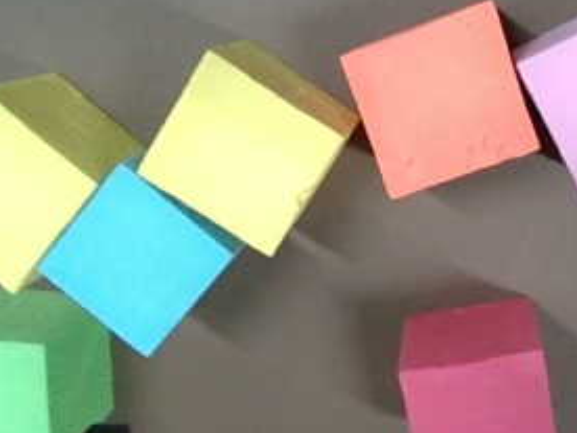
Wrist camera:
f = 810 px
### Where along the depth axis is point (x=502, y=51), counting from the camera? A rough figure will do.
29 centimetres or so.

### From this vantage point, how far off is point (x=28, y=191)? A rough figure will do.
Close to 35 centimetres.

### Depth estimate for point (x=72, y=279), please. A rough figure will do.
Maybe 35 centimetres.

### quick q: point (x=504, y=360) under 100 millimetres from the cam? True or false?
false

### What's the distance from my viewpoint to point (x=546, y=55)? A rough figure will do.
Roughly 29 centimetres from the viewpoint.

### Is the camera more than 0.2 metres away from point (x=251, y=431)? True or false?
true

